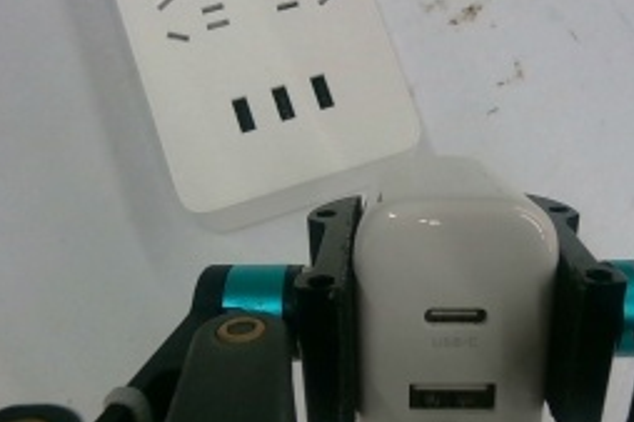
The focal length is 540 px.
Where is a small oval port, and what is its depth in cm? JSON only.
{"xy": [440, 315], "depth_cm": 9.2}
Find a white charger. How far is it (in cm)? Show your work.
Location: (455, 243)
Edge pixels: (360, 328), (547, 328)
Apparent size = 547 − 360 = 187 px
Real size ≈ 3.2 cm
Depth = focal length × real size / apparent size = 540 × 3.2 / 187 = 9.2 cm
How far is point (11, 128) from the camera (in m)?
0.205
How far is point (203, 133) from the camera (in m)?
0.182
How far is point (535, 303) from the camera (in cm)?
9.1
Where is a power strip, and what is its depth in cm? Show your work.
Location: (283, 101)
Edge pixels: (147, 99), (383, 26)
Apparent size = √((383 − 147)² + (99 − 26)²) = 247 px
Real size ≈ 8.5 cm
Depth = focal length × real size / apparent size = 540 × 8.5 / 247 = 18.6 cm
